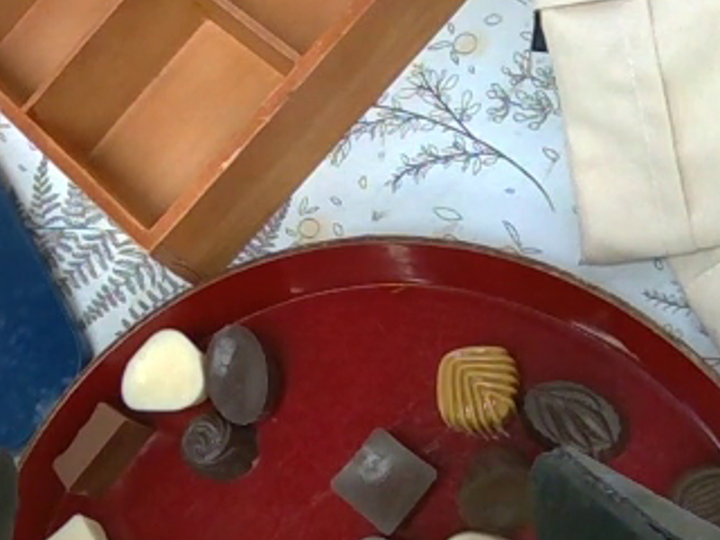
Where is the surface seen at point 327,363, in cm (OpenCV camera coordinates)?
(-1.3, 3.5, 35.9)

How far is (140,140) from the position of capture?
0.41 m

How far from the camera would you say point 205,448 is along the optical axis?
34.9cm

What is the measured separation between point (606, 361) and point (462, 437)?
2.13 inches

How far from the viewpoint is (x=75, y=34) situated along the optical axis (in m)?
0.44

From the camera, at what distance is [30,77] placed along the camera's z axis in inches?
17.36

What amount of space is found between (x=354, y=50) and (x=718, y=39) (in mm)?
123

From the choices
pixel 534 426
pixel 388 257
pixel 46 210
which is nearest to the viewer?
pixel 534 426

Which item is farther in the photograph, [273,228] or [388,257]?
[273,228]

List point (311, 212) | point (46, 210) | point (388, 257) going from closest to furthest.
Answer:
point (388, 257)
point (311, 212)
point (46, 210)

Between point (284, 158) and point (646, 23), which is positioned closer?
point (646, 23)

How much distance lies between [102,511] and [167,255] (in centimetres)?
10.4

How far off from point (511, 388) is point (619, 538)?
214 mm

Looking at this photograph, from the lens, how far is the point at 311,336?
1.194ft

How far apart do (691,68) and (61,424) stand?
253 mm

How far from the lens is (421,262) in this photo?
1.151ft

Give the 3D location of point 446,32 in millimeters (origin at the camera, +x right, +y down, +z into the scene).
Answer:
(33, -92, 395)

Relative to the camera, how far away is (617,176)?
0.33 metres

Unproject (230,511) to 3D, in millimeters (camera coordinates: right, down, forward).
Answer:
(-48, 90, 353)

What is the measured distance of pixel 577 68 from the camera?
1.105 feet

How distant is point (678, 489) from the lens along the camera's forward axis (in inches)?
12.10

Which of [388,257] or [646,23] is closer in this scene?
[646,23]

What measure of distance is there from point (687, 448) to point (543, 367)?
52mm
